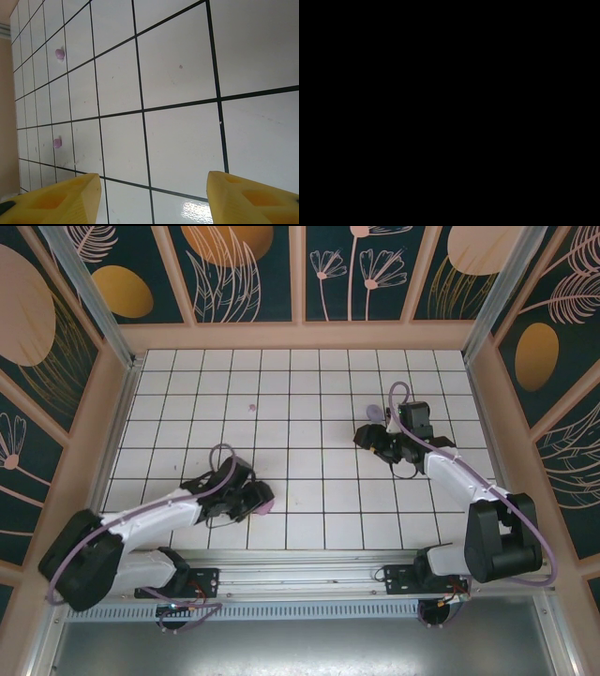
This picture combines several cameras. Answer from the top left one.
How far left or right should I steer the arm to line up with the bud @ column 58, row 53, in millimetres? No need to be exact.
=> 188mm to the left.
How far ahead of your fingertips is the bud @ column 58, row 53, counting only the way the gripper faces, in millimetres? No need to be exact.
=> About 322mm.
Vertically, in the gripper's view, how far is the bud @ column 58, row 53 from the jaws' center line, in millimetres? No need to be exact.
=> 16mm up.
